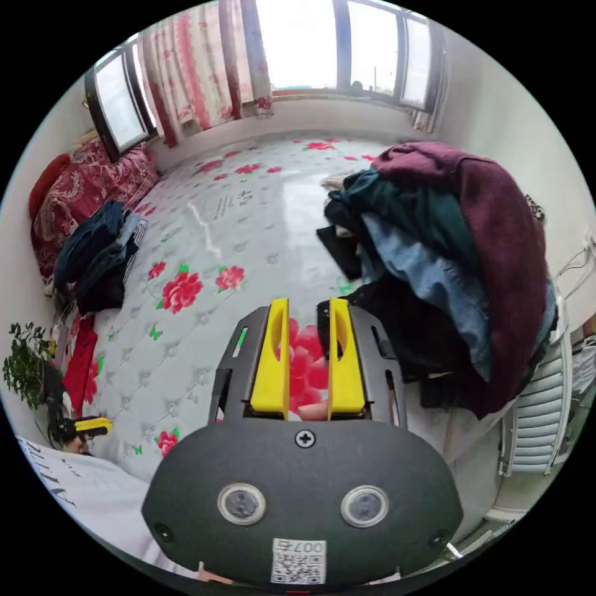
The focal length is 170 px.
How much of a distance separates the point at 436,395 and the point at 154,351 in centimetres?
69.2

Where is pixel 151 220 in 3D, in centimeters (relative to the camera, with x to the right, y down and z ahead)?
(-80.0, -46.1, 70.5)

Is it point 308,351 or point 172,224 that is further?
point 172,224

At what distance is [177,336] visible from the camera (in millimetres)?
386

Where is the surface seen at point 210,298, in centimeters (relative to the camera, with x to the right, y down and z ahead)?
(-22.7, -1.3, 43.1)

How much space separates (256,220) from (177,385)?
556 millimetres

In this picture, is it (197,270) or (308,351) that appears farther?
(197,270)

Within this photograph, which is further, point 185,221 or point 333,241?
point 185,221

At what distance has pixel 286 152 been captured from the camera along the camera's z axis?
88.9 centimetres

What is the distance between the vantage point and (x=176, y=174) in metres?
1.003

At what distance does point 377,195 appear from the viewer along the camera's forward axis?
340 millimetres

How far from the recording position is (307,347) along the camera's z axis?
13.90 inches

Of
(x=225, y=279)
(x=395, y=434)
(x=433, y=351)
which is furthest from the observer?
(x=225, y=279)

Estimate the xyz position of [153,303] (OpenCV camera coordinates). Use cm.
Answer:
(-45.1, 0.2, 44.3)

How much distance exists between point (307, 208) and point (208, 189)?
593mm

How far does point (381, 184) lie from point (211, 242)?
0.538 m

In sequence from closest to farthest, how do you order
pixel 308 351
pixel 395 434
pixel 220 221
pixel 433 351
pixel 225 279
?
1. pixel 395 434
2. pixel 433 351
3. pixel 308 351
4. pixel 225 279
5. pixel 220 221

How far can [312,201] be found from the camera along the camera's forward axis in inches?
23.21

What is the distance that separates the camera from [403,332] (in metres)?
0.289

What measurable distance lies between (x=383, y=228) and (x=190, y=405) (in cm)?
58.9

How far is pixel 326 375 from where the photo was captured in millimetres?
322

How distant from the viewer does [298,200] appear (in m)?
0.601

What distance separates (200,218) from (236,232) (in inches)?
9.74
